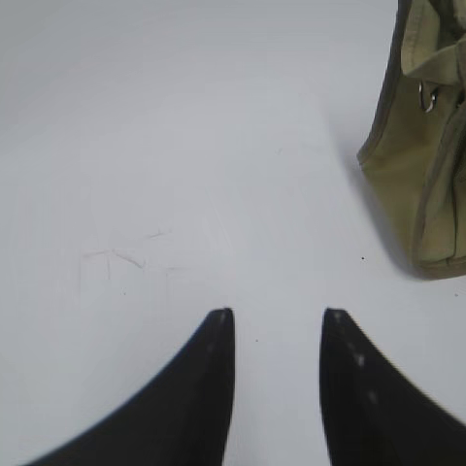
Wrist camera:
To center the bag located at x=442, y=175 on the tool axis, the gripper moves 12.4 centimeters to the right and 2.2 centimeters down.
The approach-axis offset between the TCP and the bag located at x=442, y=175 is 24.1 centimeters.
